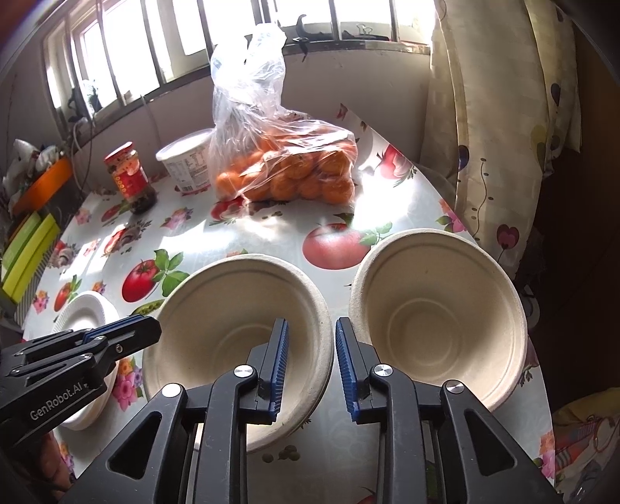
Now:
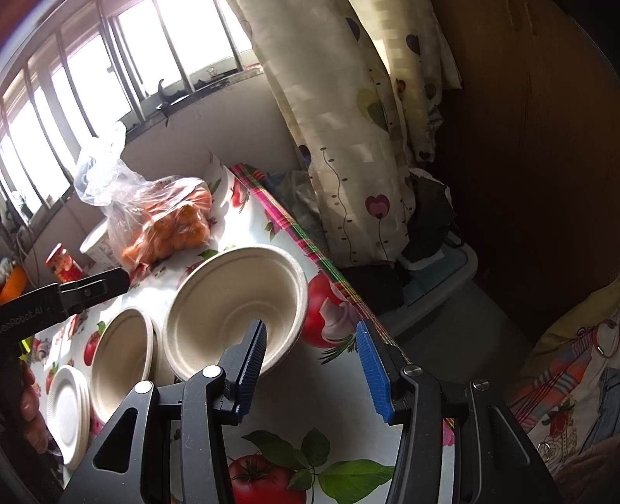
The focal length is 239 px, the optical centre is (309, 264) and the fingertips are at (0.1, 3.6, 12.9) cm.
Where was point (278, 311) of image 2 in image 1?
[464, 332]
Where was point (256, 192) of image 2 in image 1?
[420, 173]
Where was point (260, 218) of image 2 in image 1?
[430, 206]
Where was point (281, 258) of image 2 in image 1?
[499, 276]
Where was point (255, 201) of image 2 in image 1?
[424, 183]
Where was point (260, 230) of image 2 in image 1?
[429, 219]
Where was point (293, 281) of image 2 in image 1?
[508, 313]
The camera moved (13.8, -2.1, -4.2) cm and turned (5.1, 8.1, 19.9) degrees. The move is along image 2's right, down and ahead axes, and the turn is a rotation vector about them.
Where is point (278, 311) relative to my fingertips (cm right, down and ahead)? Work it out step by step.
Same point in image 1: (464, 332)
Lens distortion: too large to triangulate
Depth ~ 21.1 cm
Right of the camera ~ -2.8 cm
Down from the camera ~ 4.3 cm
Offset = (right, down, depth) - fingertips = (-2.8, 4.3, 21.1) - (0.1, 3.6, 12.9) = (-2.9, 0.7, 8.2) cm
Is that point where the fingertips would close? no
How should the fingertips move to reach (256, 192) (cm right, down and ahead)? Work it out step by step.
Same point in image 1: (420, 173)
Lens distortion: too large to triangulate
Depth ~ 33.5 cm
Right of the camera ~ -7.8 cm
Down from the camera ~ -10.6 cm
Offset = (right, down, depth) - fingertips = (-7.8, -10.6, 33.5) - (0.1, 3.6, 12.9) = (-7.9, -14.2, 20.6) cm
Is that point where the fingertips would close? no
